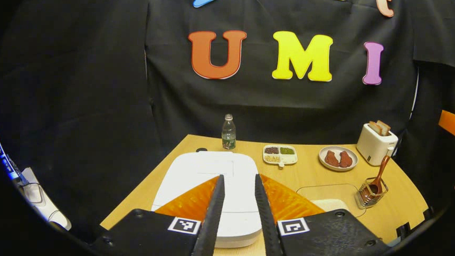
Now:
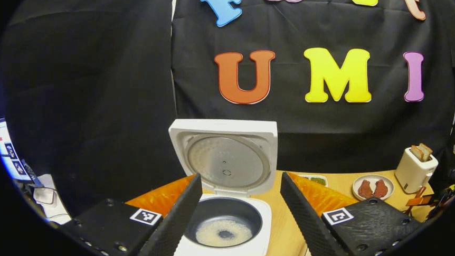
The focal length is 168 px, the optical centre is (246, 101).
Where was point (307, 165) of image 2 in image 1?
[275, 136]
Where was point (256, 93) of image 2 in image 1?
[226, 69]
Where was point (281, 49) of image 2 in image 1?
[252, 30]
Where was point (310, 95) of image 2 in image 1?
[277, 72]
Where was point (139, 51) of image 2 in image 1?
[116, 28]
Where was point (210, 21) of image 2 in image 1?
[187, 2]
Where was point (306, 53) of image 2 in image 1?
[275, 35]
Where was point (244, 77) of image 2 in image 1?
[216, 54]
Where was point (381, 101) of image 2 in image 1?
[341, 81]
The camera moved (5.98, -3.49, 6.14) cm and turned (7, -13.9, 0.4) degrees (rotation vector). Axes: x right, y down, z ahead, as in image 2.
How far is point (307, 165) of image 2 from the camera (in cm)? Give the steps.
Same point in image 1: (275, 136)
Lens distortion: too large to triangulate
Estimated depth ≈ 76.0 cm
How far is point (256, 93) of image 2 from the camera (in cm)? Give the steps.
Same point in image 1: (226, 69)
Lens distortion: too large to triangulate
Estimated depth ≈ 80.8 cm
